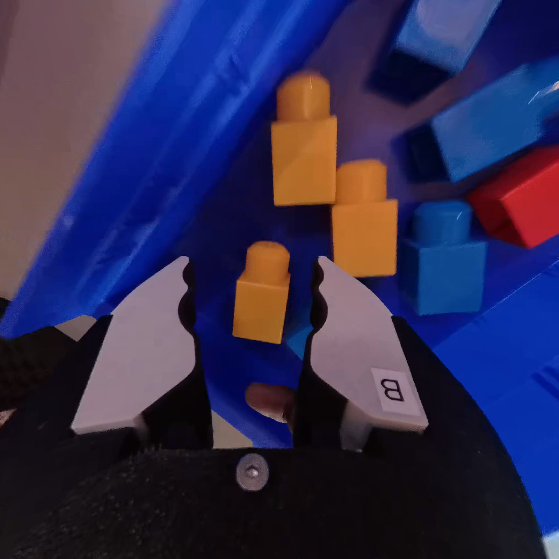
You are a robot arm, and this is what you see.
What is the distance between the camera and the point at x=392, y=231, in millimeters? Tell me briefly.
From the lens, the point at x=392, y=231 is about 148mm away.

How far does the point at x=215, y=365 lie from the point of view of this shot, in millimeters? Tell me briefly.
The depth of the point at x=215, y=365 is 188mm.

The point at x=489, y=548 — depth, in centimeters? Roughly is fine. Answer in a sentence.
The range from the camera to the point at x=489, y=548 is 5cm.

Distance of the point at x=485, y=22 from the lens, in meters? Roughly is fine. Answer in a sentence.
From where the picture was taken, the point at x=485, y=22 is about 0.12m away.

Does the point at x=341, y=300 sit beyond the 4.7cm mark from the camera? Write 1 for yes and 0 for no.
1

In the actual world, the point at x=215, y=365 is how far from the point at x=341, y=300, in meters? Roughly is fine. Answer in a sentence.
Measured point to point, the point at x=215, y=365 and the point at x=341, y=300 are 0.12m apart.

